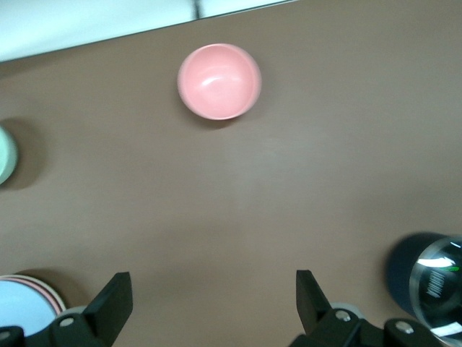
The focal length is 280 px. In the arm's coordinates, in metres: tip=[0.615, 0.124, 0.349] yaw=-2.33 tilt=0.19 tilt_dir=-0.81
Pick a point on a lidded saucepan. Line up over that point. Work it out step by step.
Lidded saucepan: pixel (427, 279)
Going straight down, the gripper lands at: (223, 220)
Gap right in the picture ≈ 0.331 m
Gap up in the picture ≈ -0.095 m
Picture right, in the arm's axes = (cos(yaw), sin(yaw)) = (cos(-2.33), sin(-2.33)) = (-0.688, -0.725)
Picture up, in the arm's axes = (-sin(yaw), cos(yaw)) = (0.725, -0.688)
Move = gap right × picture right + gap up × picture up = 0.331 × (-0.688, -0.725) + (-0.095) × (0.725, -0.688) = (-0.297, -0.175) m
Goal = tip + move = (0.615, 0.124) + (-0.297, -0.175) = (0.318, -0.051) m
Length of the move = √((-0.297)² + (-0.175)²) = 0.345 m
Lined up before the move (within 0.02 m)? 0.345 ≥ 0.02, so no
